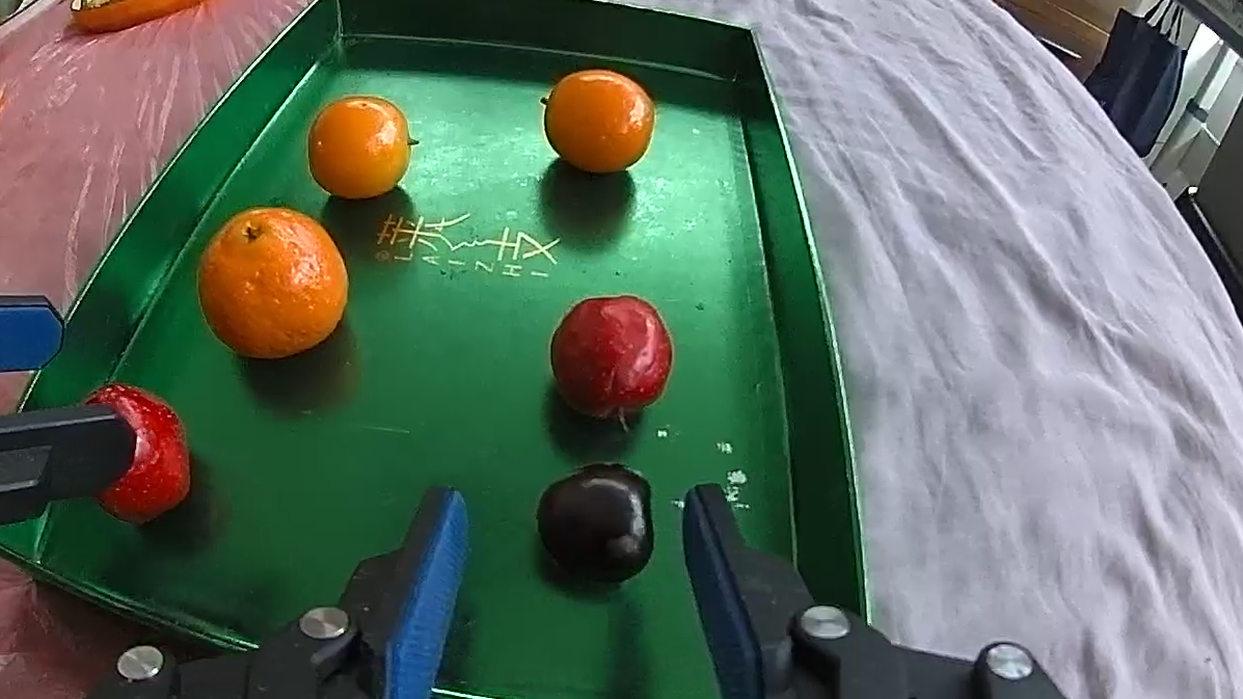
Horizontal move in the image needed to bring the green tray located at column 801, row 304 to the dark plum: left.
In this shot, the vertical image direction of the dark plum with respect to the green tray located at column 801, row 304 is down.
